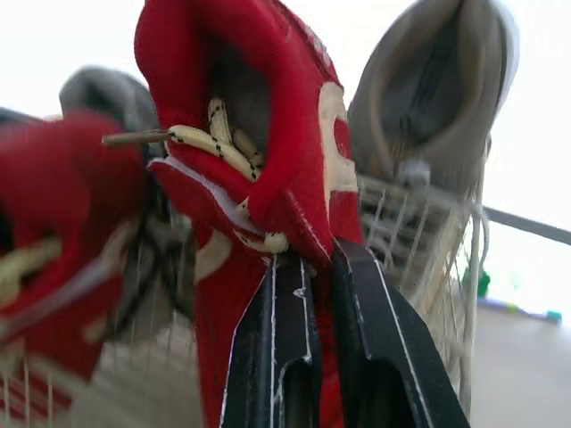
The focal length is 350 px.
Quick one: depth of the point at (296, 76)? No need to be exact.
9 centimeters
Where along the depth axis is the point at (310, 316), counting from the camera? No need to be exact.
7 centimeters
Which of the point at (244, 38) and the point at (413, 88) is at the greater distance from the camera?
the point at (413, 88)
